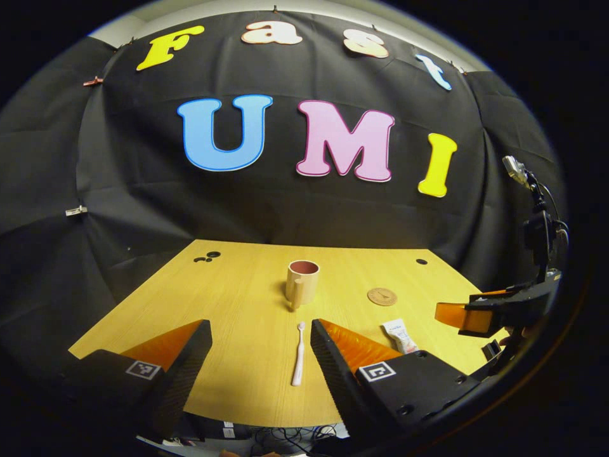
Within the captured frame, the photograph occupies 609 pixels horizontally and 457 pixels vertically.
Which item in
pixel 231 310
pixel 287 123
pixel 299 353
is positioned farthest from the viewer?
pixel 287 123

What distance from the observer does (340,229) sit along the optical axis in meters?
0.798

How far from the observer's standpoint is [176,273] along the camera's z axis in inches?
19.84

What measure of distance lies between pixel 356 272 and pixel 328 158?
44.4cm

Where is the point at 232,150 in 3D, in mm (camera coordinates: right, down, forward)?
(-227, -298, 600)

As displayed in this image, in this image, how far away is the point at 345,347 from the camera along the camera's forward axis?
0.106 m

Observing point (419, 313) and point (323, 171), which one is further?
point (323, 171)

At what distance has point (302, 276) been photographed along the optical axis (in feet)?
1.469

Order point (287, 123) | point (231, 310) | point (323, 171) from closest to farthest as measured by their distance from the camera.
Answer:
1. point (231, 310)
2. point (287, 123)
3. point (323, 171)

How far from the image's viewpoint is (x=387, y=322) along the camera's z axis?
405 mm

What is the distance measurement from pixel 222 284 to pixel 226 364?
280mm

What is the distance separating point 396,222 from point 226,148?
73.2cm

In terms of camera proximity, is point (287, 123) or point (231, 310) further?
point (287, 123)

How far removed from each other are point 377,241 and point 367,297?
0.376m

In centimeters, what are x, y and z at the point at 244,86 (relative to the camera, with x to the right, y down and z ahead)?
(-16.7, -55.0, 50.7)

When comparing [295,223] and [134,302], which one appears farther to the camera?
[295,223]

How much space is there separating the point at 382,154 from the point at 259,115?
455 mm

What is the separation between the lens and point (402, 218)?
79.7 cm

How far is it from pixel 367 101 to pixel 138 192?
3.118ft

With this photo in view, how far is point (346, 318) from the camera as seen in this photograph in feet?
1.416

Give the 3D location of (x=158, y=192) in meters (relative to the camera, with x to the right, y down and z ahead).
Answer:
(-0.545, -0.163, 0.613)

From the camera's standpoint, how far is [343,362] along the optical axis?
8.9 cm

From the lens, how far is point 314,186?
70.4 centimetres
